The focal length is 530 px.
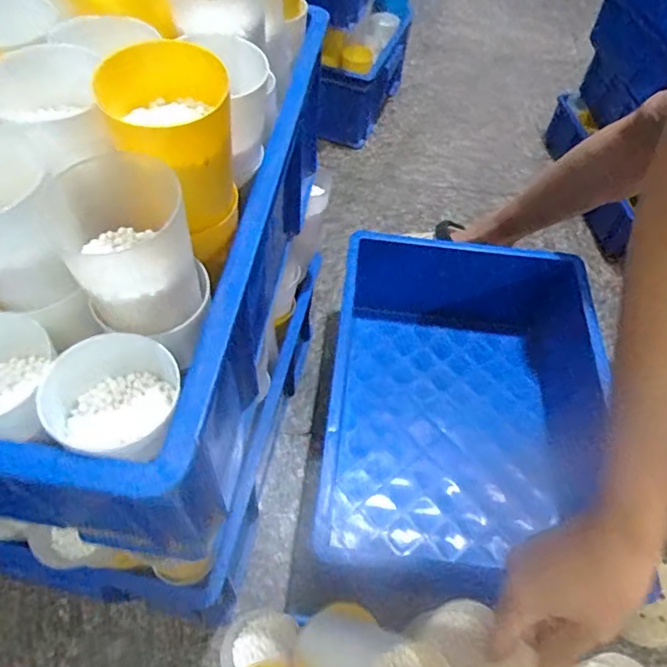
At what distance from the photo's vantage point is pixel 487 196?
1.086 metres

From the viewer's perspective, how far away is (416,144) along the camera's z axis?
1168 mm

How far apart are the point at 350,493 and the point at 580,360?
0.422 meters

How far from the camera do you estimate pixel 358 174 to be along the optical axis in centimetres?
110.1

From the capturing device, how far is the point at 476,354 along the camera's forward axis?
86.9cm

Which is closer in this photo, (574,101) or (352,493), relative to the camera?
(352,493)

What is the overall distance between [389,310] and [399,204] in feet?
0.923

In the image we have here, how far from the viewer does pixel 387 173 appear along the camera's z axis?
1109 mm

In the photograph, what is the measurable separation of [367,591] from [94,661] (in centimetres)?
31.9

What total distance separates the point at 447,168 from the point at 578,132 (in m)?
0.297

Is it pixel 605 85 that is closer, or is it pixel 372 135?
pixel 605 85

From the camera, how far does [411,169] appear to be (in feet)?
3.687

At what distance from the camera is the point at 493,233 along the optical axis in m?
0.850

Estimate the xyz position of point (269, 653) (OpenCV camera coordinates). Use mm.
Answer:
(-54, 268, 443)

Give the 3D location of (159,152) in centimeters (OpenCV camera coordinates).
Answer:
(-8.2, -8.5, 24.8)

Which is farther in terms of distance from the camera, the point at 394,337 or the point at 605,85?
the point at 605,85

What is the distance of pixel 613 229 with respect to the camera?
945 mm

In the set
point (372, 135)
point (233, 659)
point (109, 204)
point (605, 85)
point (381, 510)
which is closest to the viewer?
point (109, 204)

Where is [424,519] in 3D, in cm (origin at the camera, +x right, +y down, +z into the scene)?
(11.9, 24.3, 69.1)

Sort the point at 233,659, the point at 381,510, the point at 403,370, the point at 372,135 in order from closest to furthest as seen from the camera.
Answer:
1. the point at 233,659
2. the point at 381,510
3. the point at 403,370
4. the point at 372,135

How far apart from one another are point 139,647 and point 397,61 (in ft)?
3.825

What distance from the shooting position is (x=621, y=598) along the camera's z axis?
0.301 meters

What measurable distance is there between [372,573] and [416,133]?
92.2cm
